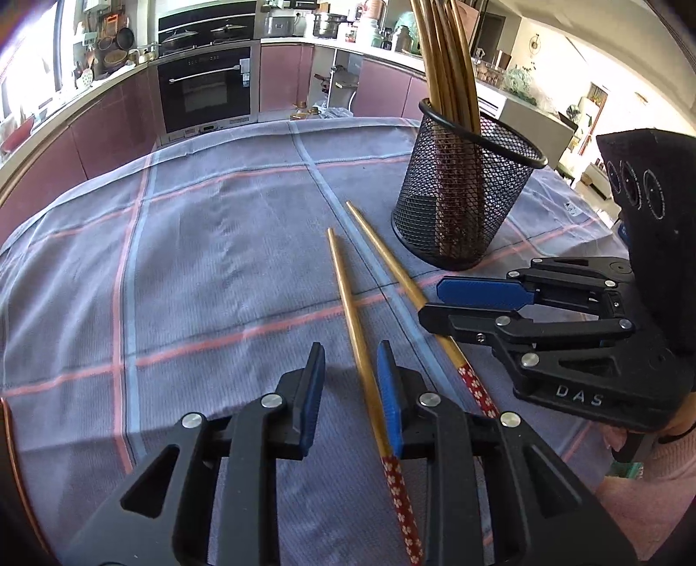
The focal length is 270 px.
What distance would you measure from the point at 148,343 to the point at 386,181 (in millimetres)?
233

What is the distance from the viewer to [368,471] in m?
0.099

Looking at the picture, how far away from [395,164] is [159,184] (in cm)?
24.1

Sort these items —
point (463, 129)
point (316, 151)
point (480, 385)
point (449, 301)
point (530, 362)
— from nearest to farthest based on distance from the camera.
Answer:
point (530, 362) < point (463, 129) < point (480, 385) < point (449, 301) < point (316, 151)

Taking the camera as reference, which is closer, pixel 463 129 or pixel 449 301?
pixel 463 129

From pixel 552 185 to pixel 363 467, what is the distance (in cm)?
48.4

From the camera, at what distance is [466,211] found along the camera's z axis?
14.9 centimetres

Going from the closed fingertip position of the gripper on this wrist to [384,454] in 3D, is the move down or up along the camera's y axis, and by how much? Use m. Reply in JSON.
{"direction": "down", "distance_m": 0.045}

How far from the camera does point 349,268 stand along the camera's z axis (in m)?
0.170

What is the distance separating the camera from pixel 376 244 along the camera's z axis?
18.5 centimetres

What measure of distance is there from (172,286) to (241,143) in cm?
17.9

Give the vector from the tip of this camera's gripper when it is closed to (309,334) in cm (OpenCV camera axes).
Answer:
(-2.2, -0.7, 0.8)

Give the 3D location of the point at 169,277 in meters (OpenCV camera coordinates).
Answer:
(-0.115, -0.002, 0.142)

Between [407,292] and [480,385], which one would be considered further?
[407,292]

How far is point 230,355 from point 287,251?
0.077 meters

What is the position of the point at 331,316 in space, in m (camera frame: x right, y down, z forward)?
(-0.011, 0.019, 0.148)

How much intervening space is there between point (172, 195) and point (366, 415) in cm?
22.6

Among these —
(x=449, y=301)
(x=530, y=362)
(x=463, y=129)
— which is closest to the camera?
(x=530, y=362)

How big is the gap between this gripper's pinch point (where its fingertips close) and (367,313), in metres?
0.029

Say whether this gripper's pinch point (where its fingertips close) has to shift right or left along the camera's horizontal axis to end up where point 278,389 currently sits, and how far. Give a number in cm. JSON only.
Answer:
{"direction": "left", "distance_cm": 2.5}

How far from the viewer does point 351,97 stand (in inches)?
53.50

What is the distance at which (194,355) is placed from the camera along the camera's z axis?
4.67 inches

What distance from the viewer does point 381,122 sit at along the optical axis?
312mm

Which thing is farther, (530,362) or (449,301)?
(449,301)

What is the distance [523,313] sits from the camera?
0.548ft

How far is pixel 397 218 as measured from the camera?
0.197 m

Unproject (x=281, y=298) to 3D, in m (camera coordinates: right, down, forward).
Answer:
(-0.040, 0.010, 0.149)
